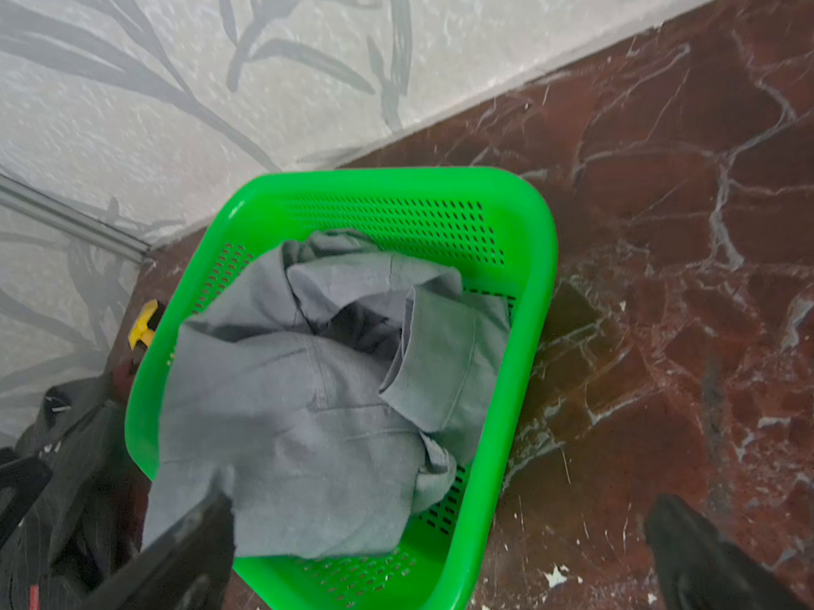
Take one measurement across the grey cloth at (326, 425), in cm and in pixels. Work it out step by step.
True size: about 23.8 cm
Edges: (307, 557), (355, 233)
Size in pixels = sqrt((355 - 307)^2 + (557 - 233)^2) = 328 px
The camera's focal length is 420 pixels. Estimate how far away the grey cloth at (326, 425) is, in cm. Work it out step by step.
Distance = focal length * true size / size in pixels = 420 * 23.8 / 328 = 30.5 cm
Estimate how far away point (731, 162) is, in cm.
28.8
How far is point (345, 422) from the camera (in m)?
0.27
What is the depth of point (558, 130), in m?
0.38
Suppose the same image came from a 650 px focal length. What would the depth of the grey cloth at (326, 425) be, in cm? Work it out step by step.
Distance = focal length * true size / size in pixels = 650 * 23.8 / 328 = 47.2 cm
